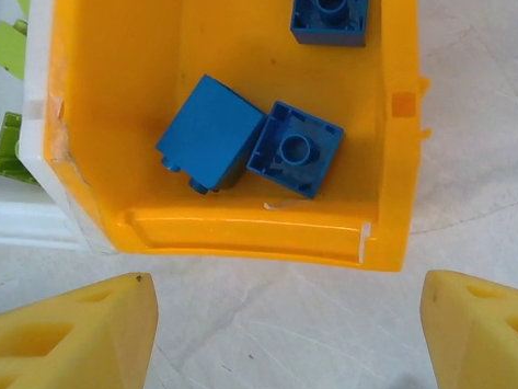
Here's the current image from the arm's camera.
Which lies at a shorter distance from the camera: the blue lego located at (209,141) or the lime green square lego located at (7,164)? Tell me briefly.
Going with the blue lego.
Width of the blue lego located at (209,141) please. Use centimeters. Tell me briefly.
3.5cm or so.
